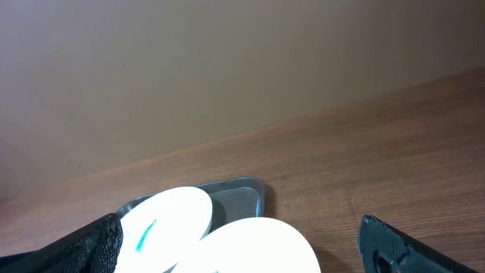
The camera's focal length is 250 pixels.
> How far from the camera would you say the tray at (236, 193) is?
~0.417 metres
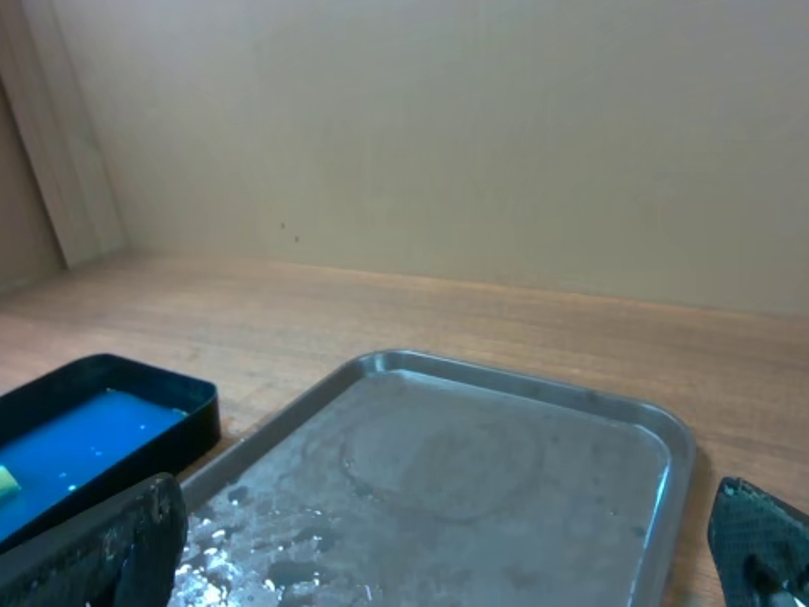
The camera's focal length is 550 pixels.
> How far from the camera would you say the wet tray at (450, 483) is?
~0.369 metres
